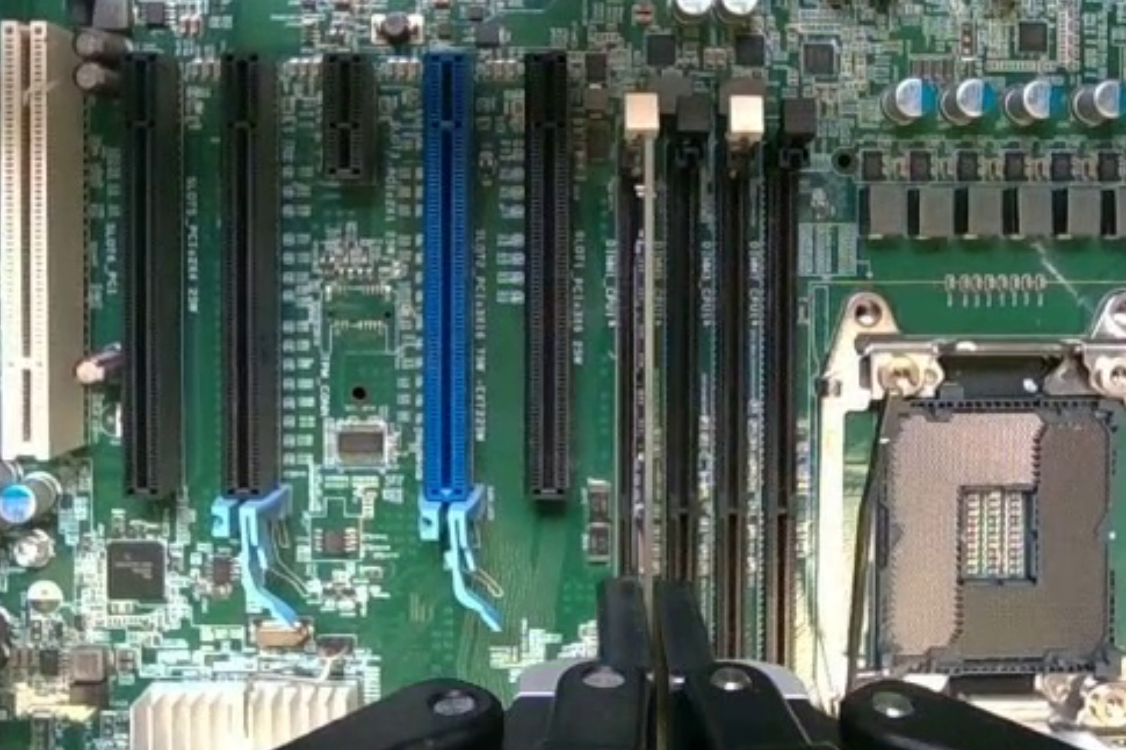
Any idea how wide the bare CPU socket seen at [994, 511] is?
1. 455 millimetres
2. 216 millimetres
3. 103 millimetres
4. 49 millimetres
4
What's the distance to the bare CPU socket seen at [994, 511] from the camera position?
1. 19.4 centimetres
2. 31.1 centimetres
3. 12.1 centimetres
1
